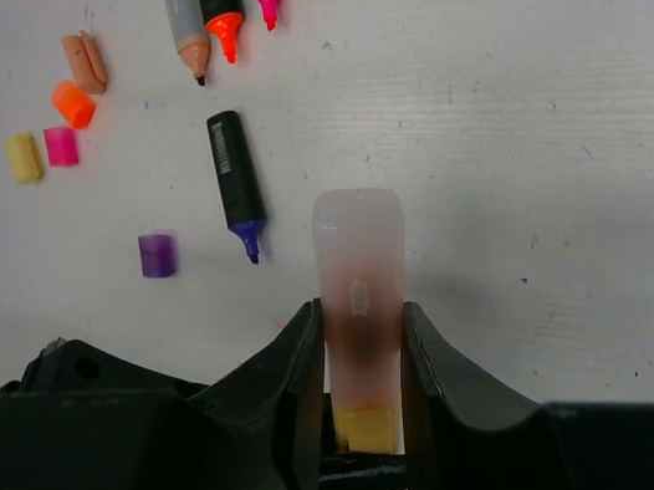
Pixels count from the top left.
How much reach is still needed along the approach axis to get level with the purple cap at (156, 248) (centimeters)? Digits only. 13.7
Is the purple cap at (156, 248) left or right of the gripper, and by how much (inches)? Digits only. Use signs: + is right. -6.0
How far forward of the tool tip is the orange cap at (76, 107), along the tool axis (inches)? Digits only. 9.2
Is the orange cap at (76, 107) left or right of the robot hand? left
